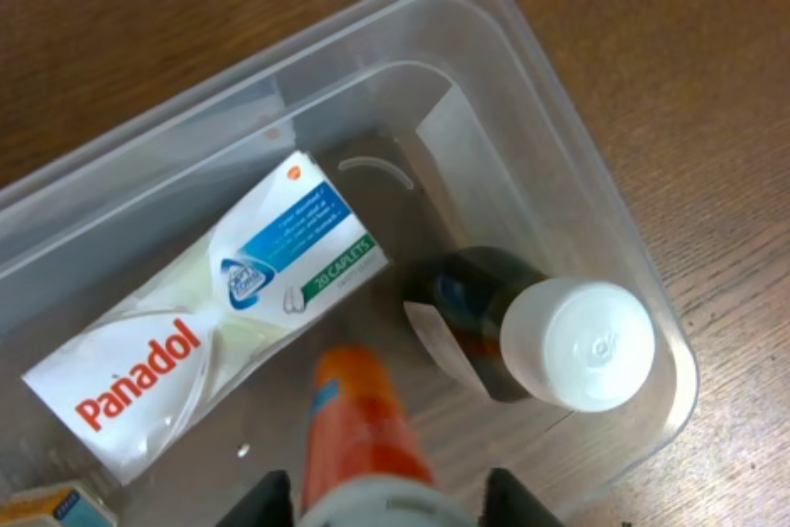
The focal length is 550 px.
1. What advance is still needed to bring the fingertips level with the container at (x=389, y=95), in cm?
12.7 cm forward.
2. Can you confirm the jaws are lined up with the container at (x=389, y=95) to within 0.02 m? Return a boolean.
False
